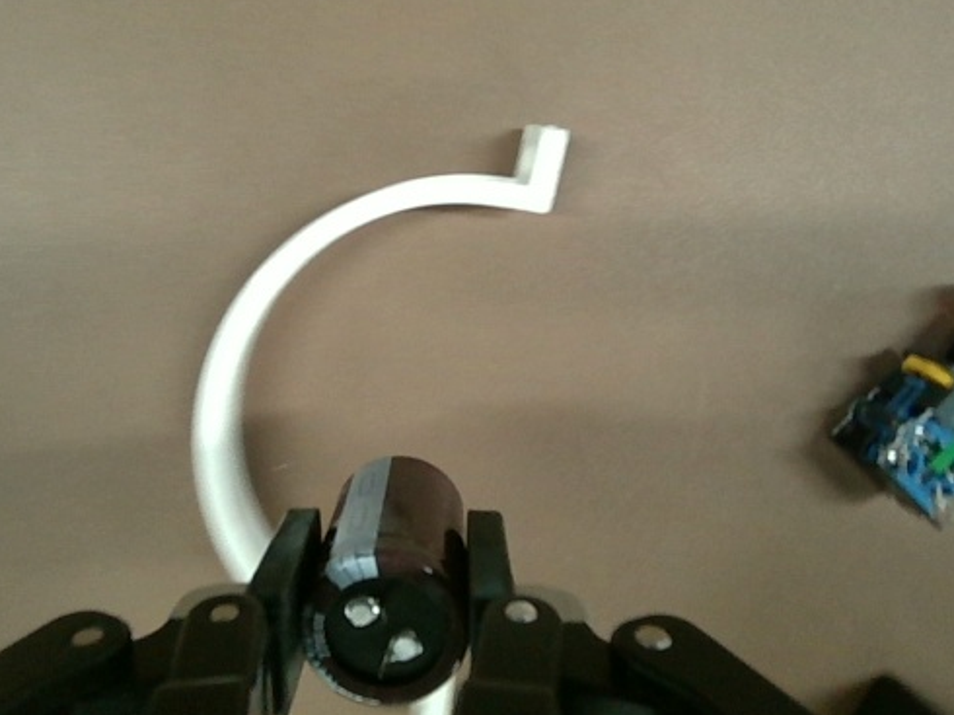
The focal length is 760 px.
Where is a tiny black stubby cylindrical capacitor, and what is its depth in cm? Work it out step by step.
Location: (386, 608)
Endpoints: (318, 579), (464, 579)
Size in pixels = 464 − 318 = 146 px
Physical size ≈ 2.5 cm
Depth = focal length × physical size / size in pixels = 760 × 2.5 / 146 = 13.0 cm
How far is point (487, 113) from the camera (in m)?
0.237
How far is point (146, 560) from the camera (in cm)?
24.4
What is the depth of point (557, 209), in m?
0.242
